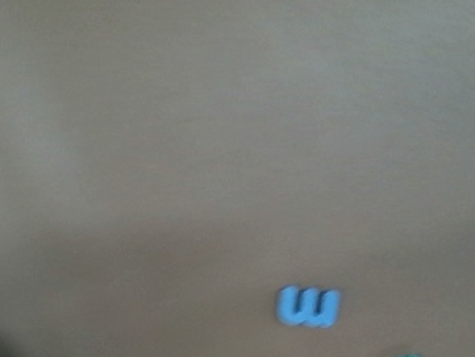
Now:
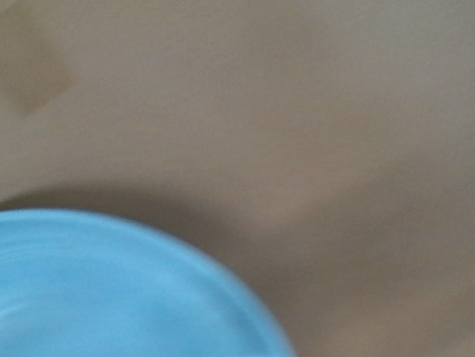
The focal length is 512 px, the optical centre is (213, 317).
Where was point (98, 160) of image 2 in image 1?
out of view
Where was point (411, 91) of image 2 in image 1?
[90, 267]
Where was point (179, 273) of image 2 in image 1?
out of view
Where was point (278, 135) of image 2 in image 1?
[10, 281]
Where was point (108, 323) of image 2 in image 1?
out of view
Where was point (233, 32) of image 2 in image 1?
out of view
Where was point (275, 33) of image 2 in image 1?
[8, 227]
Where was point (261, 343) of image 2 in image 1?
out of view
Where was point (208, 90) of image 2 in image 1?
out of view
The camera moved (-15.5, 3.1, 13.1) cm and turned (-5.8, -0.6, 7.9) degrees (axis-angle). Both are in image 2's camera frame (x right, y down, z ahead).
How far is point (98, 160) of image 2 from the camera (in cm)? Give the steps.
In image 1: out of view, so can't triangulate
Estimated depth ≈ 19.1 cm
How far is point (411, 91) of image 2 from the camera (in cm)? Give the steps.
In image 1: (90, 267)
Lens distortion: small
With the camera's turn undone = (90, 267) rotated by (5.8, 0.6, -7.9) degrees = (85, 232)
Shift in x = 85 − 411 = -326 px
Pixels from centre = 85 − 213 = -128 px
Depth = (focal length × move right − pixels from centre × move ahead) ÷ shift = (512 × (-15.5) − (-128) × 13.1) ÷ (-326) = (-7936 − (-1676.8)) ÷ (-326) = -6259.2 ÷ (-326) = 19.2 cm
